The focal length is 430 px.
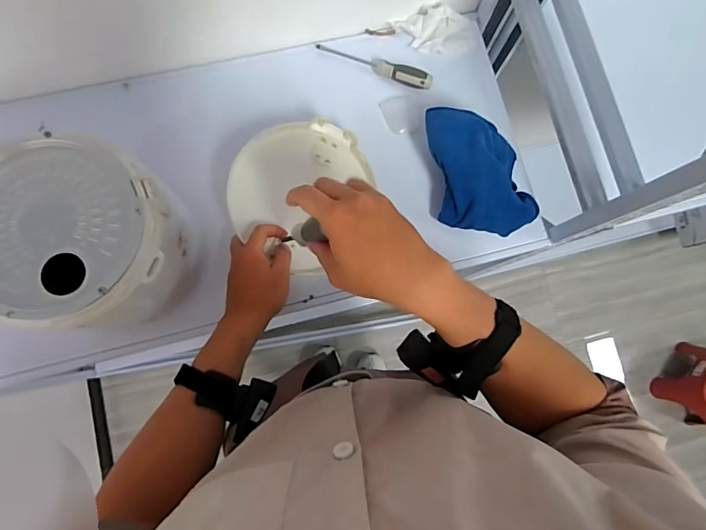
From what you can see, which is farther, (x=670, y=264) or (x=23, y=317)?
(x=670, y=264)

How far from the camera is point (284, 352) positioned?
159.6 cm

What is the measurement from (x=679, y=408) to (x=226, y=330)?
1.785m

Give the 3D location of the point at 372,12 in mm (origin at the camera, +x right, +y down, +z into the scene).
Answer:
(33, -403, 678)

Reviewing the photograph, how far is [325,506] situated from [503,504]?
106 millimetres

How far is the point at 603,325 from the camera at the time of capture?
5.858 feet

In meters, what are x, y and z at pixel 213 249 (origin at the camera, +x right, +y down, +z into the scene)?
(-0.201, -0.024, 0.626)

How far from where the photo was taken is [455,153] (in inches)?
22.97

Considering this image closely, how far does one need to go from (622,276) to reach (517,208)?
143.3cm

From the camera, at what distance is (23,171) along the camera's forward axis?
0.443 meters

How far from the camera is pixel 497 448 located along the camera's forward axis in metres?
0.287

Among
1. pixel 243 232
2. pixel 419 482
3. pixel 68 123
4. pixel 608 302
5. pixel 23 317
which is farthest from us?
pixel 608 302

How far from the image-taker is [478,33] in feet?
2.340

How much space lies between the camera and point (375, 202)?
14.44 inches

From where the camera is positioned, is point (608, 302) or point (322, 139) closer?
point (322, 139)

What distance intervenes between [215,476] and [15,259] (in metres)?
0.291

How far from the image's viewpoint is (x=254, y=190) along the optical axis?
0.577 meters

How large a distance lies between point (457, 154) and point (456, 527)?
465mm

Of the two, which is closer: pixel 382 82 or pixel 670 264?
pixel 382 82

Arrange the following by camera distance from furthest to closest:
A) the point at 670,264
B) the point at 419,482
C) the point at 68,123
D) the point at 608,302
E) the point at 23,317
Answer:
the point at 608,302, the point at 670,264, the point at 68,123, the point at 23,317, the point at 419,482

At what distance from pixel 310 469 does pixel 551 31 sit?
25.69 inches

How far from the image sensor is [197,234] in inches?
22.80

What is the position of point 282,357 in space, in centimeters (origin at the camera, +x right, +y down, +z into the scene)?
(-25.8, 33.9, 159.1)
